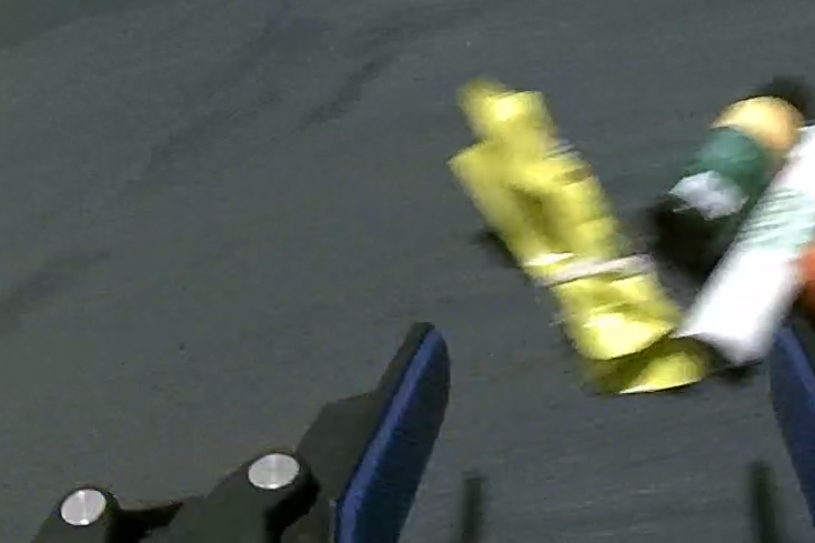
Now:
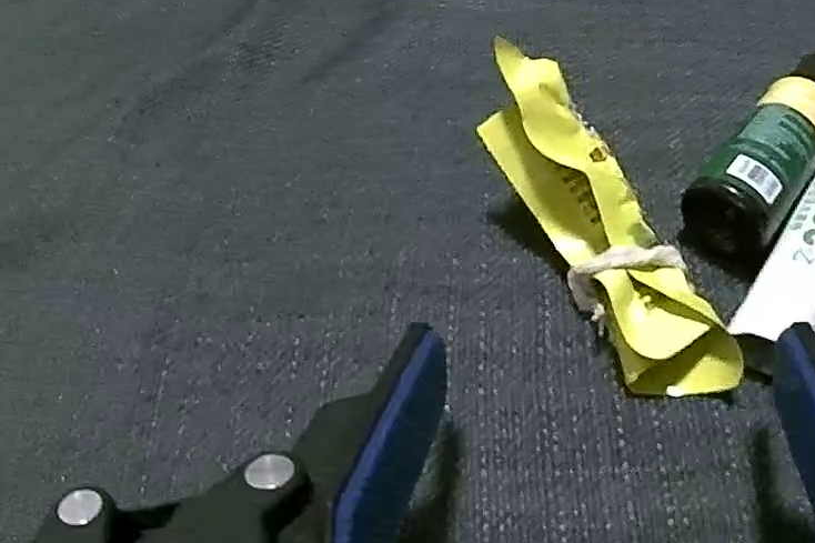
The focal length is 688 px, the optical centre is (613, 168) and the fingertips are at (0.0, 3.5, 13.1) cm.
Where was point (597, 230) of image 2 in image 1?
[568, 246]
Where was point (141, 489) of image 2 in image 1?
[158, 490]
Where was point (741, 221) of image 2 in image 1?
[692, 234]
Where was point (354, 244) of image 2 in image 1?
[353, 265]
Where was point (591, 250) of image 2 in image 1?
[559, 264]
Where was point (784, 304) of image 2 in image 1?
[737, 307]
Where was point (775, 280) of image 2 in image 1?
[726, 285]
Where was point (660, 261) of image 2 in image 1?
[624, 271]
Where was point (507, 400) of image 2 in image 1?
[489, 402]
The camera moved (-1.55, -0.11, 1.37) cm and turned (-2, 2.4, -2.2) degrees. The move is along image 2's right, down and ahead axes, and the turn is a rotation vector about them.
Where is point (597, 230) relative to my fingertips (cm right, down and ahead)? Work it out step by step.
In image 1: (568, 246)
Lens distortion: small
Corrected for the turn = (568, 246) rotated by (2, -2.4, 2.2) degrees = (537, 220)
Shift in x = 537 - 597 = -60 px
Pixels from centre = 537 - 613 = -76 px
Depth = (focal length * move right - pixels from centre * move ahead) / shift = (688 * (-1.55) - (-76) * 1.37) / (-60) = (-1066.4 - (-104.12)) / (-60) = -962.28 / (-60) = 16.0 cm
Right of the camera = (x - centre x) * depth / focal length = (597 - 613) * 16.0 / 688 = -0.4 cm
Down from the camera = (y - centre y) * depth / focal length = (230 - 168) * 16.0 / 688 = 1.4 cm
Offset = (right, down, depth) - fingertips = (-0.4, 1.4, 16.0) - (0.0, 3.5, 13.1) = (-0.4, -2.1, 2.9) cm
Would the fingertips close on that exact spot? no
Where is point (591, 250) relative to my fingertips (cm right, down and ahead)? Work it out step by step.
In image 1: (559, 264)
Lens distortion: small
Corrected for the turn = (559, 264) rotated by (2, -2.4, 2.2) degrees = (527, 237)
Shift in x = 527 - 591 = -64 px
Pixels from centre = 527 - 613 = -86 px
Depth = (focal length * move right - pixels from centre * move ahead) / shift = (688 * (-1.55) - (-86) * 1.37) / (-64) = (-1066.4 - (-117.82)) / (-64) = -948.58 / (-64) = 14.8 cm
Right of the camera = (x - centre x) * depth / focal length = (591 - 613) * 14.8 / 688 = -0.5 cm
Down from the camera = (y - centre y) * depth / focal length = (250 - 168) * 14.8 / 688 = 1.8 cm
Offset = (right, down, depth) - fingertips = (-0.5, 1.8, 14.8) - (0.0, 3.5, 13.1) = (-0.5, -1.7, 1.7) cm
Would the fingertips close on that exact spot? no
